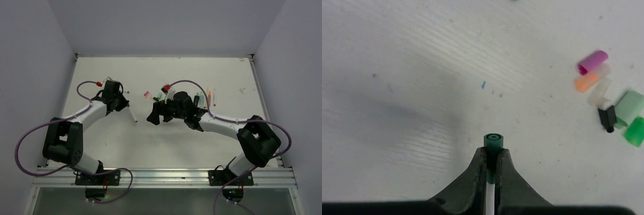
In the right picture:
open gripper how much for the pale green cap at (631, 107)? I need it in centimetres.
2.7cm.

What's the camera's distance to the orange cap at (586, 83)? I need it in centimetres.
23.0cm.

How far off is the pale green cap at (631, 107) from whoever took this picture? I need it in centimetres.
26.0cm.

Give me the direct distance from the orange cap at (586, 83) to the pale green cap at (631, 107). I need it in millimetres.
71mm.

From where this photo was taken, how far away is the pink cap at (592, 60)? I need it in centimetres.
22.7cm.

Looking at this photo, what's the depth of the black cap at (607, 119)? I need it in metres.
0.253m.

